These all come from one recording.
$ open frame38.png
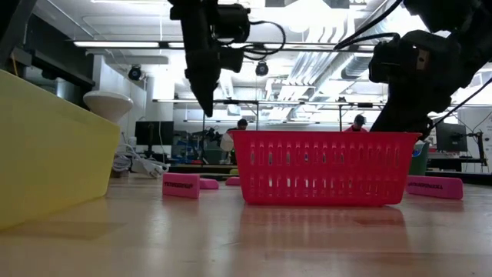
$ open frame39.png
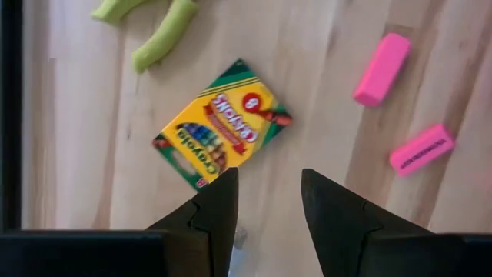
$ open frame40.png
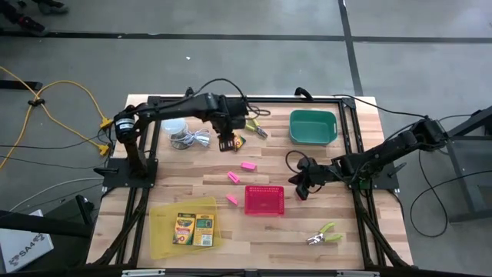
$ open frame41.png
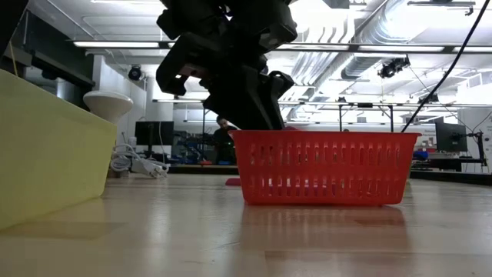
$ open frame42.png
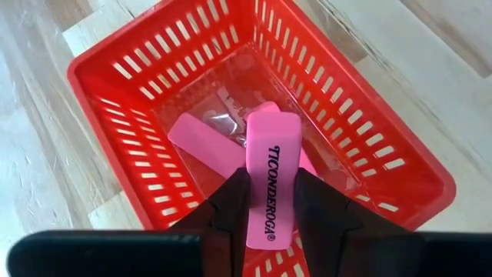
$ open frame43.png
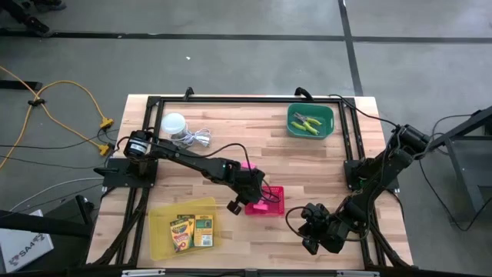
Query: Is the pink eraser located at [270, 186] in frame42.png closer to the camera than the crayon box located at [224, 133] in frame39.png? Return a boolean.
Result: true
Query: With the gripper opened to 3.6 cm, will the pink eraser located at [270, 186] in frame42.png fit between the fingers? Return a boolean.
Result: true
